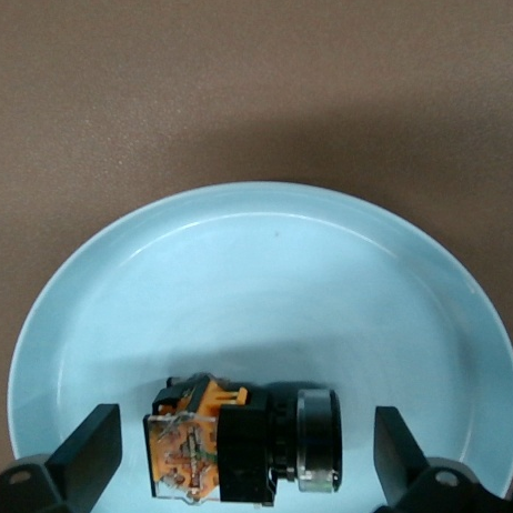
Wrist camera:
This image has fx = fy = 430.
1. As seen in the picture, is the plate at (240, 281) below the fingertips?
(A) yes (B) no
B
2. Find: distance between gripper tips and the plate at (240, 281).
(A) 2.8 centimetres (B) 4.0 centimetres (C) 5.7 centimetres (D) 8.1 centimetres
C
